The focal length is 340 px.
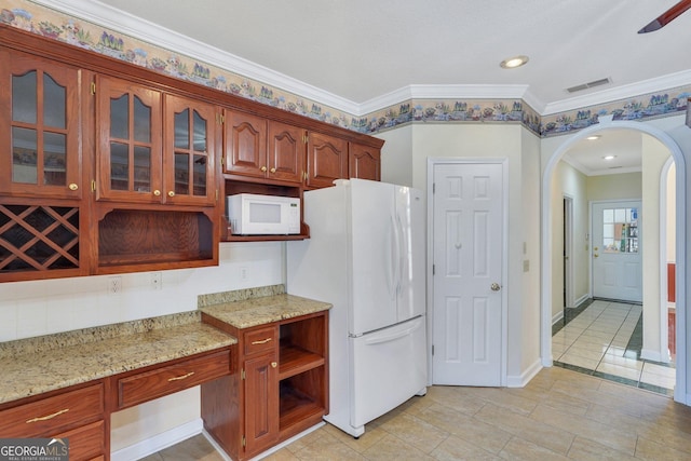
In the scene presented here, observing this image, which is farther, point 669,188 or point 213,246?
point 669,188

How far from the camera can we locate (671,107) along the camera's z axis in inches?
113

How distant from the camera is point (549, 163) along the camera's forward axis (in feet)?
11.5

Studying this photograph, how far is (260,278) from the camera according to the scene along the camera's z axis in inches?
109

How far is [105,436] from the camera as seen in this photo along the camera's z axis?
1.61 metres

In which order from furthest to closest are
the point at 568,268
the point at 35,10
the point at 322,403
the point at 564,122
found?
the point at 568,268, the point at 564,122, the point at 322,403, the point at 35,10

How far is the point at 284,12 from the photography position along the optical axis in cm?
203

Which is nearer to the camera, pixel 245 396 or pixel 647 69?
pixel 245 396

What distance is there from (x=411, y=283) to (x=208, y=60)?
228 cm

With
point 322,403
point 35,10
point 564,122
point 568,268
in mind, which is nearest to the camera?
point 35,10

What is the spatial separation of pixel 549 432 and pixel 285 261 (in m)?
2.32

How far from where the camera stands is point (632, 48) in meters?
2.40

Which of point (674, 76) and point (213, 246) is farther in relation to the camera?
point (674, 76)

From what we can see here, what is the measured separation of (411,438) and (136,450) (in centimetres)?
179

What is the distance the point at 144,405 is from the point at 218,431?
1.65 ft

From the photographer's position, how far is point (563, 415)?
263 centimetres

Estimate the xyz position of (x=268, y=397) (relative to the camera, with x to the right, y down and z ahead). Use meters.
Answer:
(-0.49, 1.07, 2.18)

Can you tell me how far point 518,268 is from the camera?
3.16 m

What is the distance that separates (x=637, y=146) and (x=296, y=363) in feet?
18.1

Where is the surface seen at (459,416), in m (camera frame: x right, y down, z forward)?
(0.88, 1.43, 2.62)

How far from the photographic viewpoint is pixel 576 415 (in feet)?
8.63

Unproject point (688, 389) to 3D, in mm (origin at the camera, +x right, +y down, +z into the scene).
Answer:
(2782, 1288, 2762)

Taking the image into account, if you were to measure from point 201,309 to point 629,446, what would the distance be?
3.02 metres
